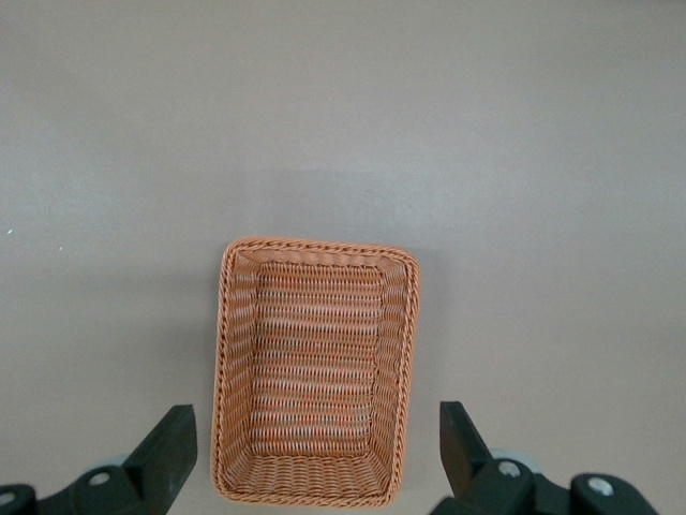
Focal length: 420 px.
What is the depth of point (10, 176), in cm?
54.9
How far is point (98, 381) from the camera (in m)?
0.571
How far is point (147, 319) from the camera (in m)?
0.568
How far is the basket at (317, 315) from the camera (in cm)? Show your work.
True size: about 24.3 cm
Edges: (217, 367), (409, 379)
Size in pixels = sqrt((409 - 217)^2 + (379 - 367)^2) = 192 px
Depth = focal length * true size / size in pixels = 420 * 24.3 / 192 = 53.2 cm
